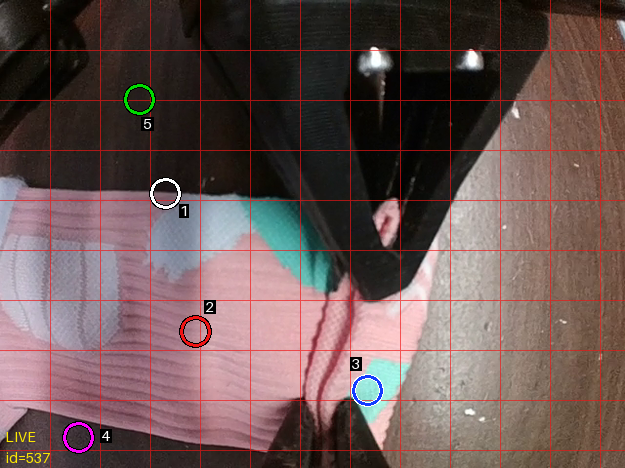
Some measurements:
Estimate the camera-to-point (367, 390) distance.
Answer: 0.089 meters
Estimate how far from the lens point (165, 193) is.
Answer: 0.102 meters
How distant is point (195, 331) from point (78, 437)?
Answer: 0.087 meters
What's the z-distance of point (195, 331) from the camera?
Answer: 0.093 meters
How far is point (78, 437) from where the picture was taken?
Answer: 0.098 meters
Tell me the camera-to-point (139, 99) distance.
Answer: 0.105 meters
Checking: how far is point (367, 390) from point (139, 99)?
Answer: 0.130 meters
